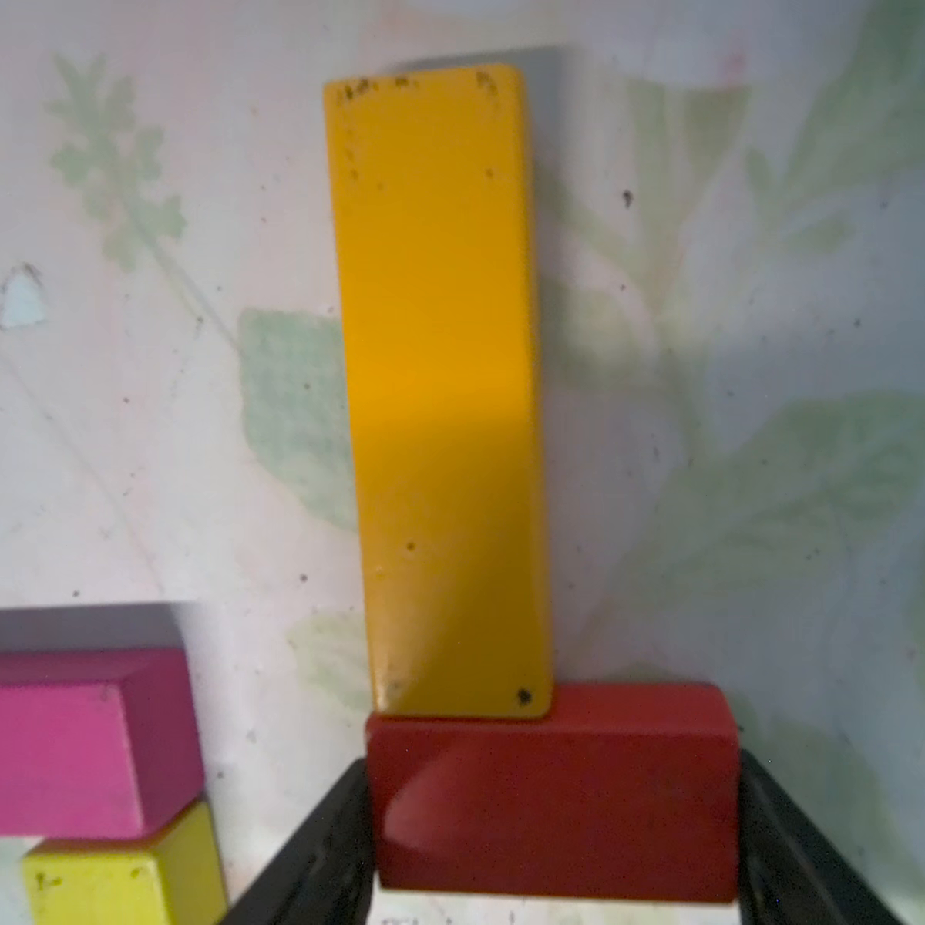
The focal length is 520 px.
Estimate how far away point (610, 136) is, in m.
0.085
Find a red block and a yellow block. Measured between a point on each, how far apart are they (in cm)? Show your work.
Red block: at (584, 801), depth: about 8.4 cm
Yellow block: at (430, 142), depth: about 7.4 cm
Gap in the image plane: about 9.6 cm
Depth gap = 8.4 - 7.4 = 1.0 cm
Straight-line distance = sqrt(gap in the image plane^2 + depth gap^2) = sqrt(9.6^2 + 1.0^2) = 9.7 cm
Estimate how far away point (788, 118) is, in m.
0.082
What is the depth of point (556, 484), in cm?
9.3
